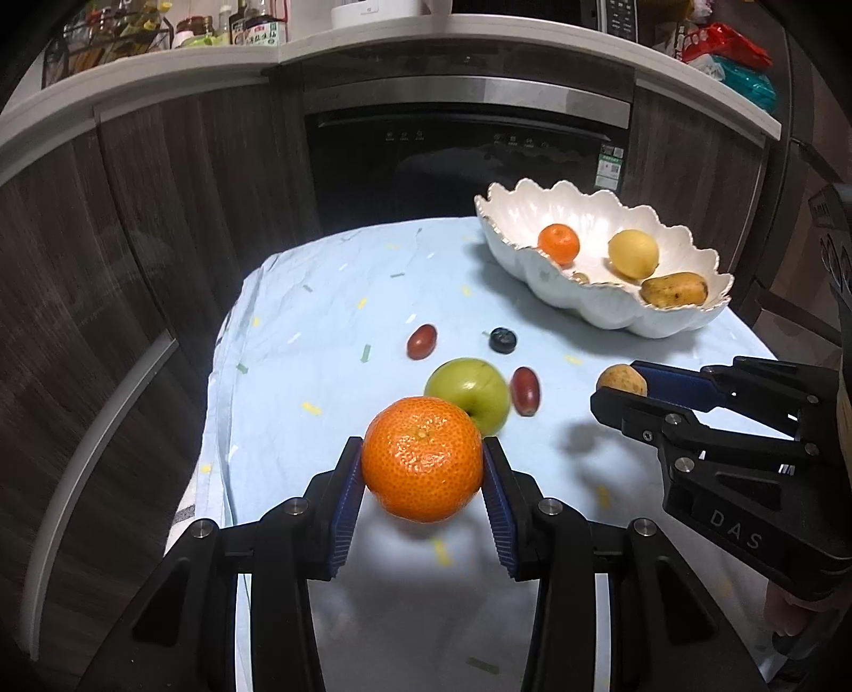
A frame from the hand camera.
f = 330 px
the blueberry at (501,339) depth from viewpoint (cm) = 24
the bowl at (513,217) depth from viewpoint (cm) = 34
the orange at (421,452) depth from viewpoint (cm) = 10
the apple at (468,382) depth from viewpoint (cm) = 16
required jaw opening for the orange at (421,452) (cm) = 4
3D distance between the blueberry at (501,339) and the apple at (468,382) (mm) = 85
